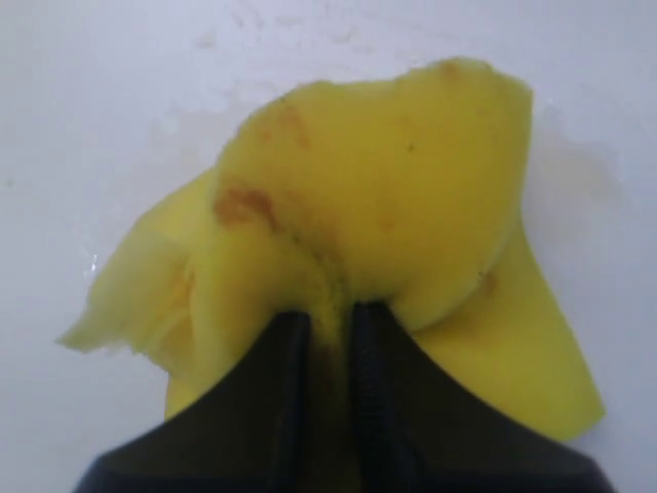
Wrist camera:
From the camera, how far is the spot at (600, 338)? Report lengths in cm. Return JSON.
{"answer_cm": 14}

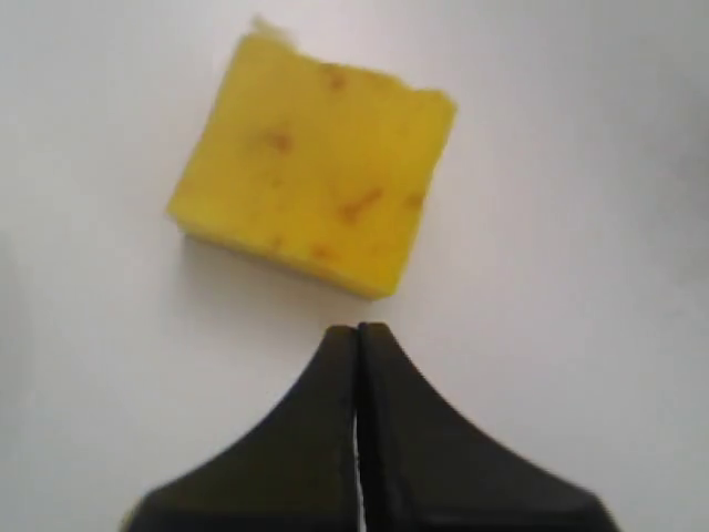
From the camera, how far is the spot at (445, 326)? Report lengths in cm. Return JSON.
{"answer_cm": 33}

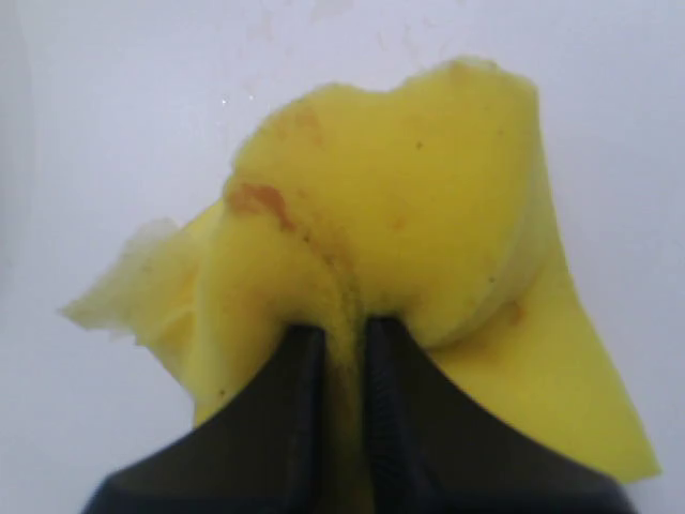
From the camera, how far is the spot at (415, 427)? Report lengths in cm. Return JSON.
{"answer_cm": 7}

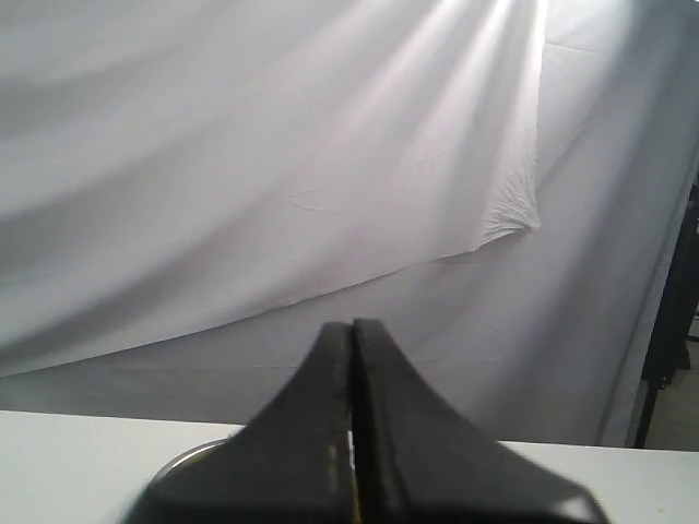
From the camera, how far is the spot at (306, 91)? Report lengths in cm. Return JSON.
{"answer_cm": 100}

